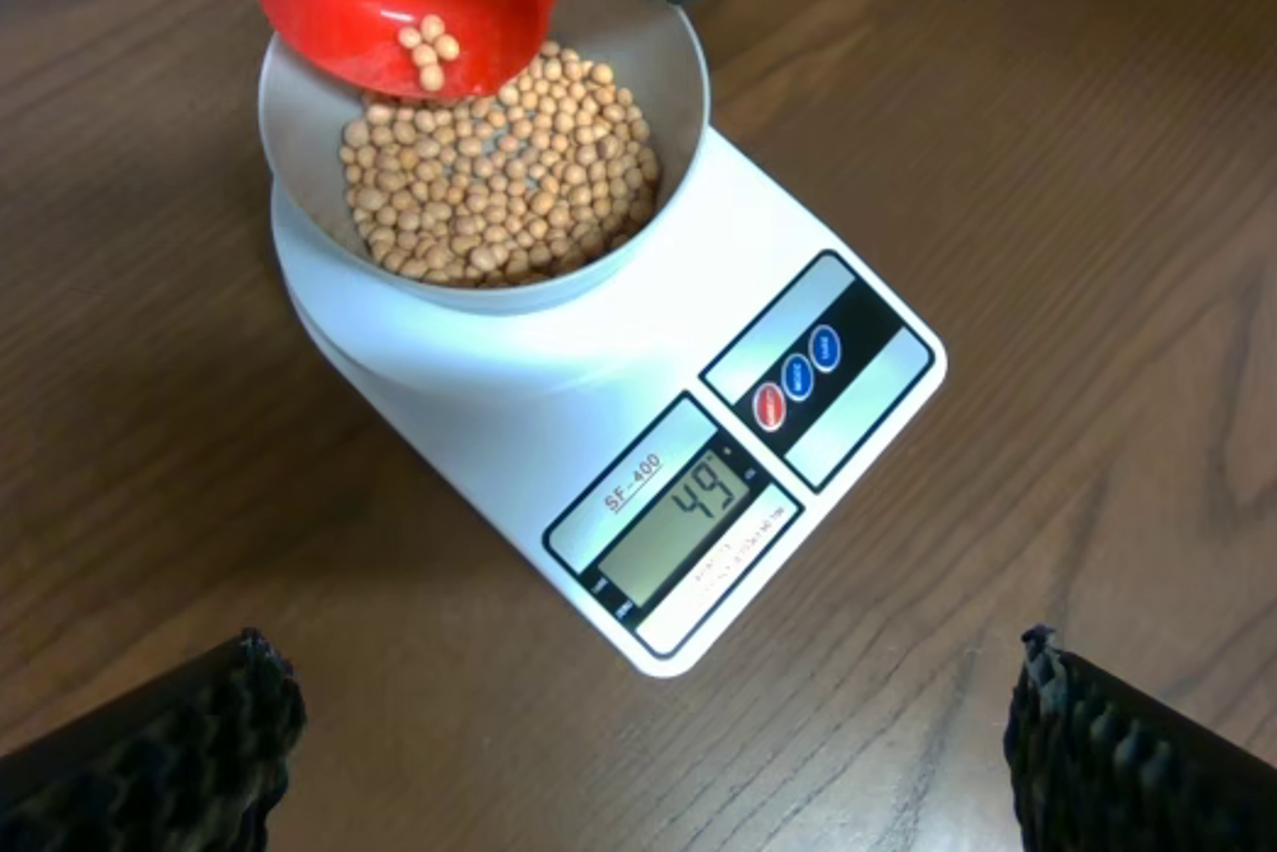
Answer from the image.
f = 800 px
the display width: 0.7 inches
the display length estimate: 2.0 inches
depth to the white scale: 10.1 inches
depth at the red scoop: 7.5 inches
